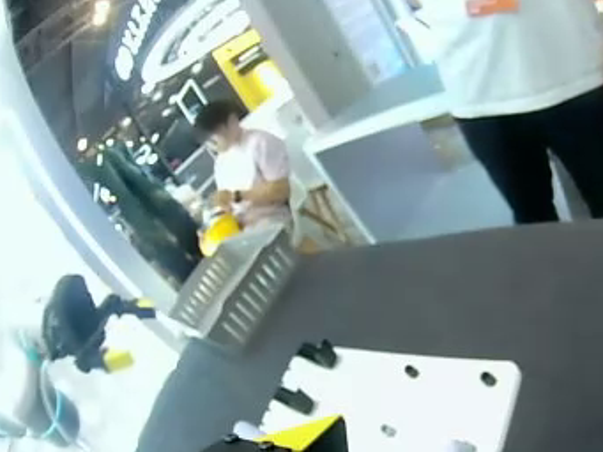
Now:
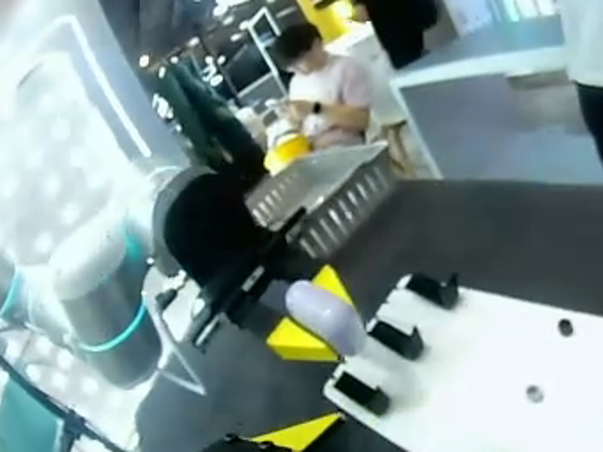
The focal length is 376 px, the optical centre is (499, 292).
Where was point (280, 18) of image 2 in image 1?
[206, 88]
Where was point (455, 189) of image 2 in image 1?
[350, 254]
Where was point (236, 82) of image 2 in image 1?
[171, 159]
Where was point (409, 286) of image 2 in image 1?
[299, 353]
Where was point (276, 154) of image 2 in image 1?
[209, 236]
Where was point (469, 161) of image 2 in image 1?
[393, 214]
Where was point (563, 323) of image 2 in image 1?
[408, 368]
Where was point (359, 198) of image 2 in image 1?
[268, 278]
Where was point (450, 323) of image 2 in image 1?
[330, 381]
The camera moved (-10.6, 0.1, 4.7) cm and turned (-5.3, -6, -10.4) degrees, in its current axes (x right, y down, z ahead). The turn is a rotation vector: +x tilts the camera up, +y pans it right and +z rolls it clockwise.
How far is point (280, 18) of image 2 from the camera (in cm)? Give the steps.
Same point in image 1: (206, 88)
Lens distortion: too large to triangulate
Depth by eye ≈ 395.3 cm
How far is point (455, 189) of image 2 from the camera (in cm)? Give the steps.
Same point in image 1: (350, 254)
Lens distortion: too large to triangulate
Depth by eye ≈ 50.8 cm
